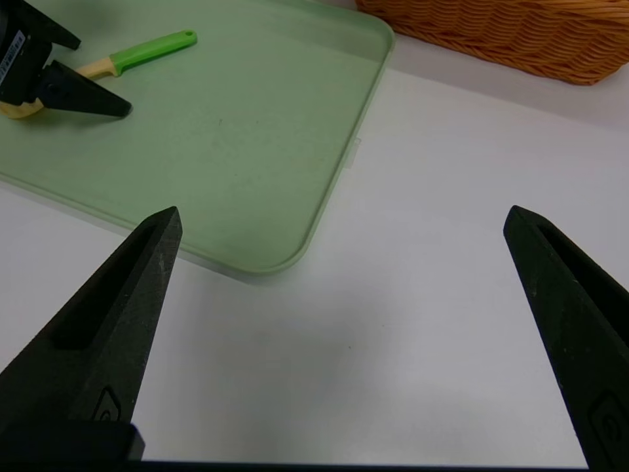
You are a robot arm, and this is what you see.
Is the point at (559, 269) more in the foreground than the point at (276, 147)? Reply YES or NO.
YES
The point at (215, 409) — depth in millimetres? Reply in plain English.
I'd say 249 millimeters.
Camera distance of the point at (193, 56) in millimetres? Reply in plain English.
The depth is 372 millimeters.
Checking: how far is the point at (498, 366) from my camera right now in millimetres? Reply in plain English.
I'd say 262 millimeters.
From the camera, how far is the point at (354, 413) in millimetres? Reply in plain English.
Depth: 249 millimeters.
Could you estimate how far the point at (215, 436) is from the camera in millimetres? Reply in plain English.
It's 242 millimeters away.
